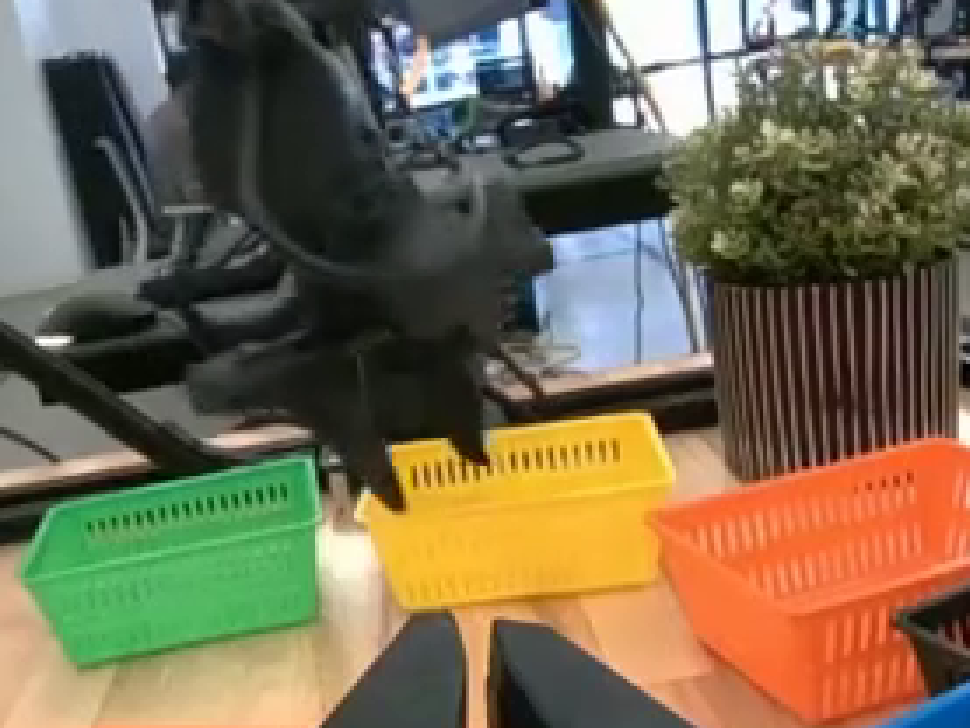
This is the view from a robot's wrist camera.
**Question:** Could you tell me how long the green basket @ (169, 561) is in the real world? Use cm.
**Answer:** approx. 13.7 centimeters

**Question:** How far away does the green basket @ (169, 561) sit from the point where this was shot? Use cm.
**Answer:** approx. 54.5 centimeters

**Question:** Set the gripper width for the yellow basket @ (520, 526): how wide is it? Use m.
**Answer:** approx. 0.138 meters

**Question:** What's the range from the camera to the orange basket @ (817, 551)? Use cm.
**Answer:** approx. 49.7 centimeters

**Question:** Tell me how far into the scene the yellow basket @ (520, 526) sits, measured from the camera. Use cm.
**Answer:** approx. 53.8 centimeters

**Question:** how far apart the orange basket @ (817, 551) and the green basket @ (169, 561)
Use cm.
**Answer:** approx. 29.6 centimeters

